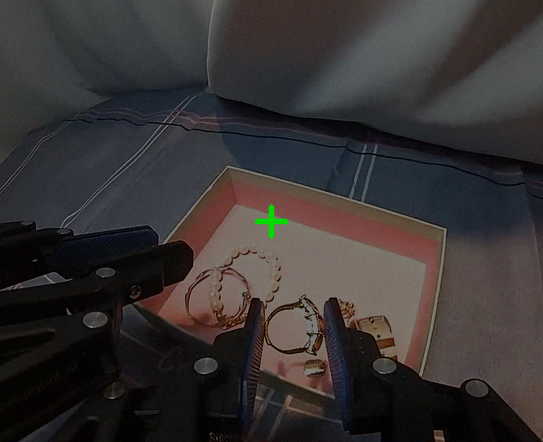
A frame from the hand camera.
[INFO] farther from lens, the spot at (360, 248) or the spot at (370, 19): the spot at (360, 248)
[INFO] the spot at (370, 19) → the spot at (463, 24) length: 73 mm
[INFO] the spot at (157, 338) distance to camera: 220 mm
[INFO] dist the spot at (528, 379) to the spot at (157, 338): 296 mm
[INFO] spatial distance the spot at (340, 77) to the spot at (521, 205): 244 mm
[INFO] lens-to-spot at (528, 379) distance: 151 mm
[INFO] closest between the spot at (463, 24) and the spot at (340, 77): the spot at (463, 24)
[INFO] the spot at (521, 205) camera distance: 261 mm
